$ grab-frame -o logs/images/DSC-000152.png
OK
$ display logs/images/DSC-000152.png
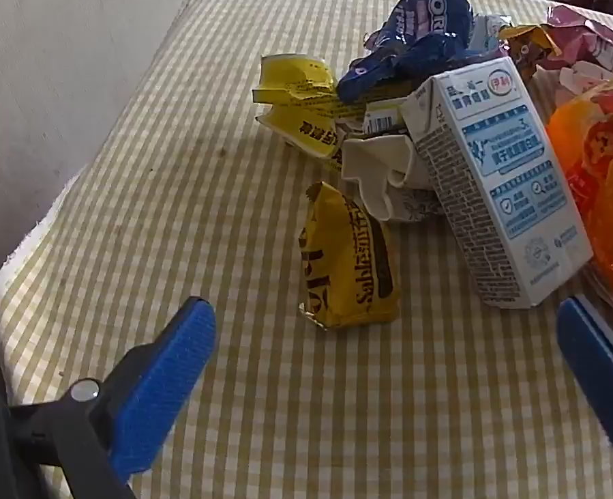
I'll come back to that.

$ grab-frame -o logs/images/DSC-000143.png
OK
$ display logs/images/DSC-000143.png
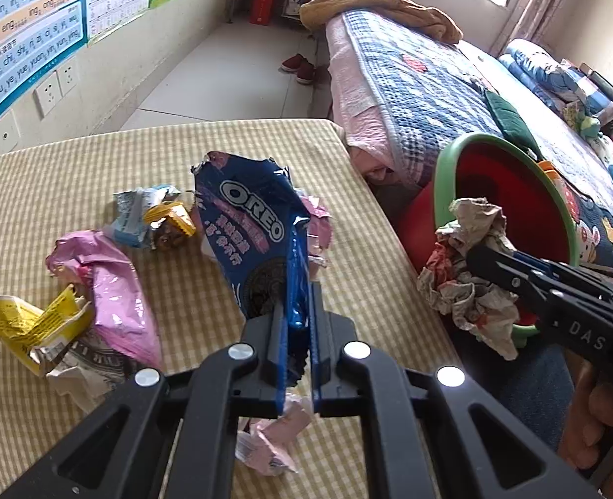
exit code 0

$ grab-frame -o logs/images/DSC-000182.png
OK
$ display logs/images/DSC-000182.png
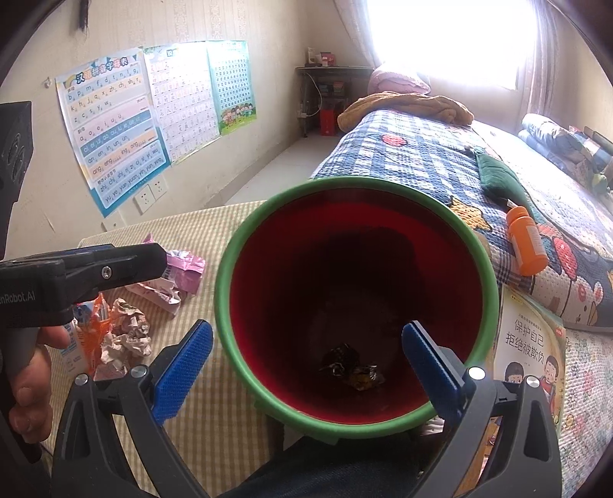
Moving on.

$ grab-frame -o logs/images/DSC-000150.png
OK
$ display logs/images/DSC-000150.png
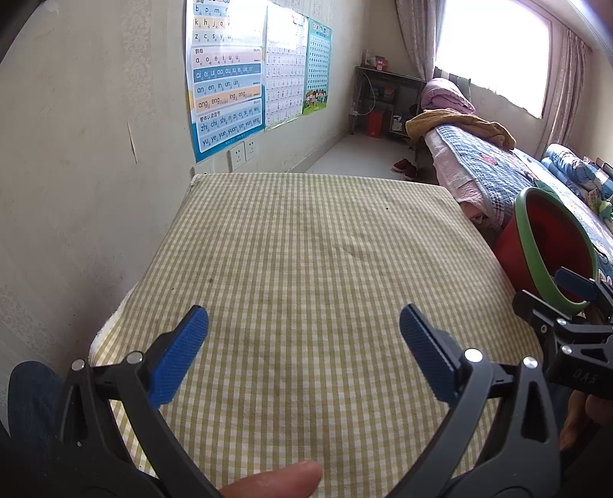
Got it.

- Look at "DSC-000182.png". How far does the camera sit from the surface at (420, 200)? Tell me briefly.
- Depth: 21.6cm.
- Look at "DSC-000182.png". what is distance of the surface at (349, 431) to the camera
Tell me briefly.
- Roughly 13.0cm.
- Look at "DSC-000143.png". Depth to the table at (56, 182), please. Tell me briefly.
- About 25.9cm from the camera.
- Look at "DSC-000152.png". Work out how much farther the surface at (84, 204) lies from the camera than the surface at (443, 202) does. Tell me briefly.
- 5.6cm behind.
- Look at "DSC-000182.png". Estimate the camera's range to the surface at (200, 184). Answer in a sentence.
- That's 110.1cm.
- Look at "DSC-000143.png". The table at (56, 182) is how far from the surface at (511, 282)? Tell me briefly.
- Close to 43.3cm.
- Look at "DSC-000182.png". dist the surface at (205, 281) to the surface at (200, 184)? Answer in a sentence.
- It's about 97.9cm.
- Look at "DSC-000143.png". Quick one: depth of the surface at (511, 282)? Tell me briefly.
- Roughly 14.2cm.
